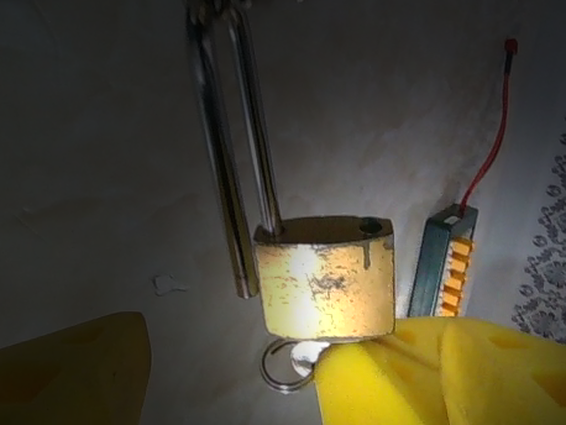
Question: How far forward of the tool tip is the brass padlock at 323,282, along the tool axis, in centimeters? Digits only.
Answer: 1.1

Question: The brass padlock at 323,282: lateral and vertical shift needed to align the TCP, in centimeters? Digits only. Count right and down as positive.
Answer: [+0.6, -0.5]

